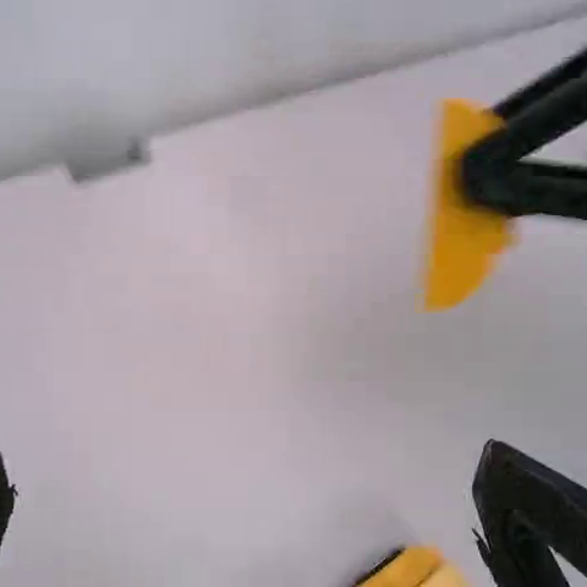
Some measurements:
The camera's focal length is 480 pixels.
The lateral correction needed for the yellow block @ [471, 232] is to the right.
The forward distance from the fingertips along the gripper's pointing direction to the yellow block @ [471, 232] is 56 millimeters.
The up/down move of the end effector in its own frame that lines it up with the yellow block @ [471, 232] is 31 millimeters up.
